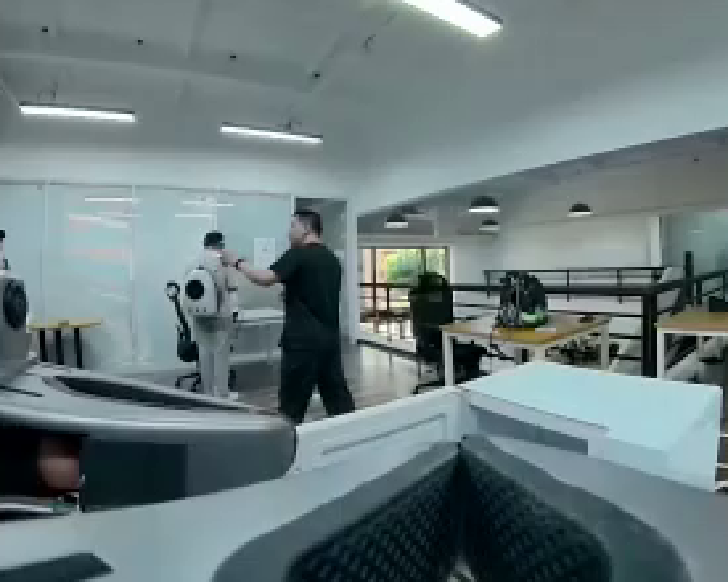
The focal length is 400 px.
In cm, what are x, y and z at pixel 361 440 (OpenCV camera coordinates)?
(-1.0, 25.4, 67.8)

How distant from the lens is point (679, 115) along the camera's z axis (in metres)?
2.076

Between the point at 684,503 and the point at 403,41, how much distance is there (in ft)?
14.458

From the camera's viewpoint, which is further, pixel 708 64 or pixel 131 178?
pixel 131 178

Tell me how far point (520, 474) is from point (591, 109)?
3517mm

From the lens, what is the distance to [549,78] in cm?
301.0

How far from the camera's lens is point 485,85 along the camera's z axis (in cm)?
367.1

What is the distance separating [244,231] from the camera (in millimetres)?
5342

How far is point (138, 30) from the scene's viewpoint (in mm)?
3430

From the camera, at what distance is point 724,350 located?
3094 mm

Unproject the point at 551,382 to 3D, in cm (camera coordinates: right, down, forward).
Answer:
(37.1, 19.5, 74.3)

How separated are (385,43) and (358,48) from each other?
0.323 meters

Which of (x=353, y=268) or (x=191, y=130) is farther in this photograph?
(x=353, y=268)

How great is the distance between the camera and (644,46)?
2.195 metres

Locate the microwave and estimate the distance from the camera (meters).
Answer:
(591, 427), 0.524 meters

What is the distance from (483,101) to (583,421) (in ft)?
13.038

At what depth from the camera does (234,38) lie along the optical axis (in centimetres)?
368.6

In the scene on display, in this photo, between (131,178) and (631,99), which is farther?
(131,178)
